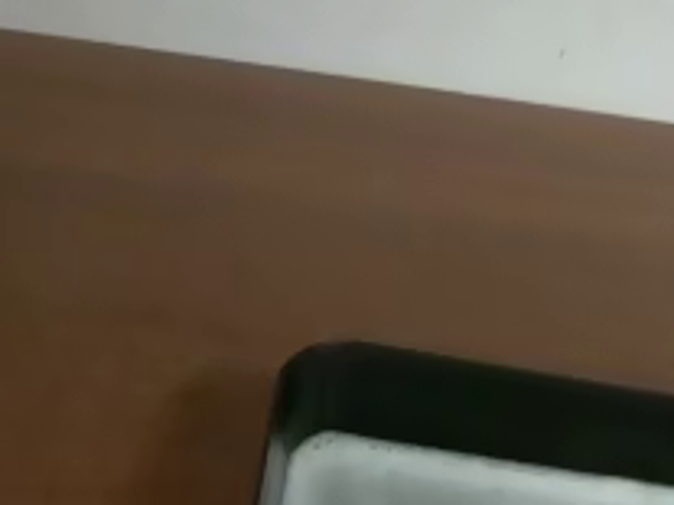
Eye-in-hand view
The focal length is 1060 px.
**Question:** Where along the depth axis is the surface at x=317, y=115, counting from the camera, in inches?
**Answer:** 22.3 in

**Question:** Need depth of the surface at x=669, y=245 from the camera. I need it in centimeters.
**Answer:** 50.4 cm

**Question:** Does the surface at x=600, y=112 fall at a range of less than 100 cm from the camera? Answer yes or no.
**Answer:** yes

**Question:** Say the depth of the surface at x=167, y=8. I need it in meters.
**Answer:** 0.596 m

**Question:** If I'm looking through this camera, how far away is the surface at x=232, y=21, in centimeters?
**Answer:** 60.0 cm

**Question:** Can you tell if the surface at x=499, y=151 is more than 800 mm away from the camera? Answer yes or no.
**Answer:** no

